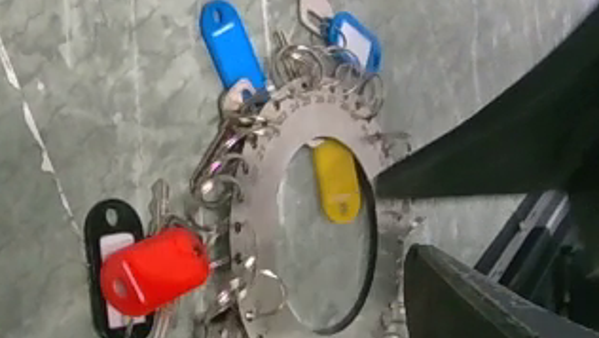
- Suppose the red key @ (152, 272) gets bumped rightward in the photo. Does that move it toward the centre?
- Yes
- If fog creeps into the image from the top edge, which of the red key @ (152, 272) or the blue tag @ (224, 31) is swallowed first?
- The blue tag
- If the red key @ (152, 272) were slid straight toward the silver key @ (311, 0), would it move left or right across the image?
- Right
